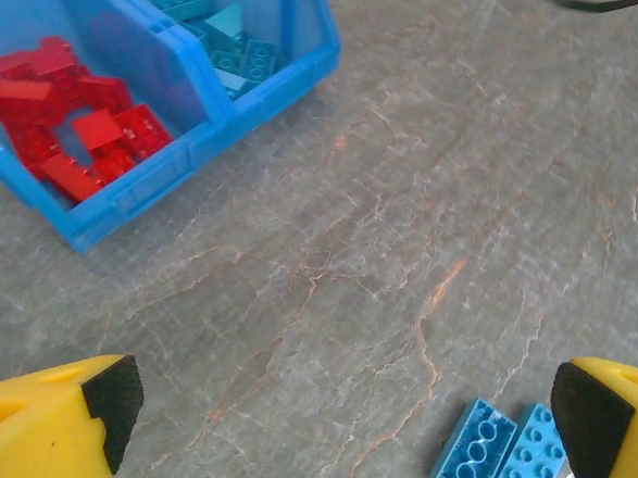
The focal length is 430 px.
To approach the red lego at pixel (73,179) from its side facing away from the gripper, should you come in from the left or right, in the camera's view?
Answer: Left
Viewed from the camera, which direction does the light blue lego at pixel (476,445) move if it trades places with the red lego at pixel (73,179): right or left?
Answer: Left
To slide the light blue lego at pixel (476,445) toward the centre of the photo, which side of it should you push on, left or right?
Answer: Right
